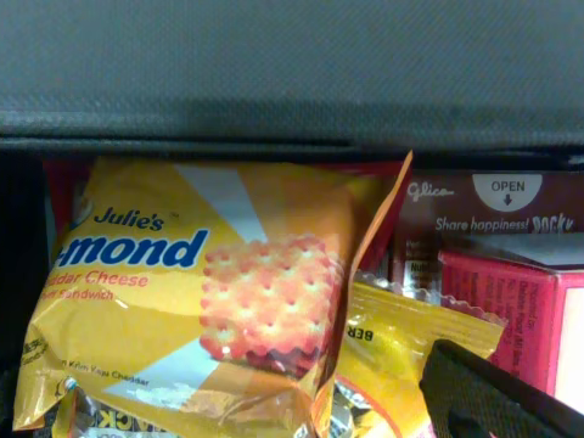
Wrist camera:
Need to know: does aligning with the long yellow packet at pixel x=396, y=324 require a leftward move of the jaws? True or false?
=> False.
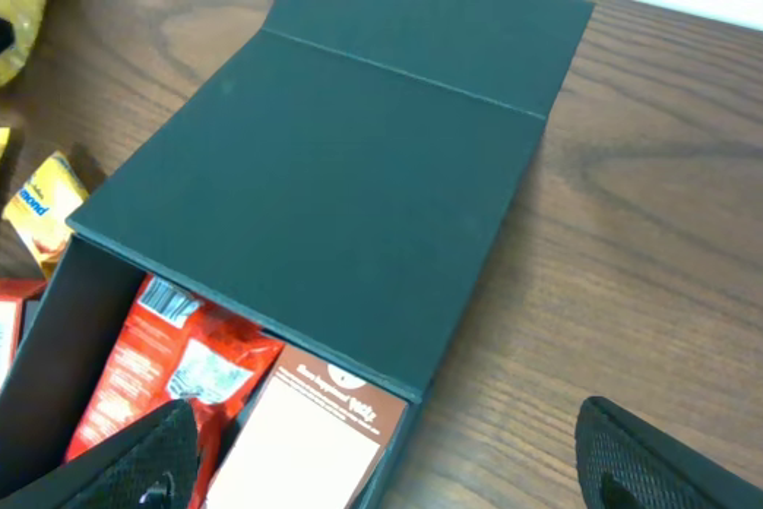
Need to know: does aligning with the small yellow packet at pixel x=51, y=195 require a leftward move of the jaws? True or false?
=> True.
